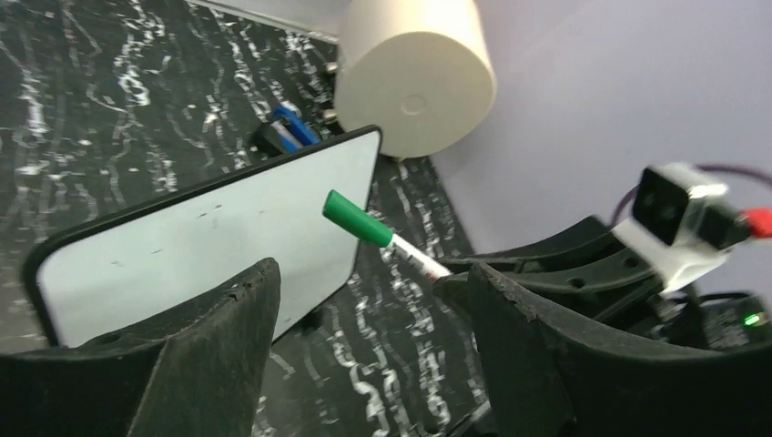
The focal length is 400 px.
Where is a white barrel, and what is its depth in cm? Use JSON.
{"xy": [416, 77], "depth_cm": 55.3}
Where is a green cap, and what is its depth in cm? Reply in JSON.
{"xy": [341, 211], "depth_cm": 19.5}
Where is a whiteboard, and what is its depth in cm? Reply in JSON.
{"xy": [119, 269], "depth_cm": 20.7}
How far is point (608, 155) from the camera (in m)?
0.636
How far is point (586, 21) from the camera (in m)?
0.635
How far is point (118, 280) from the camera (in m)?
0.210
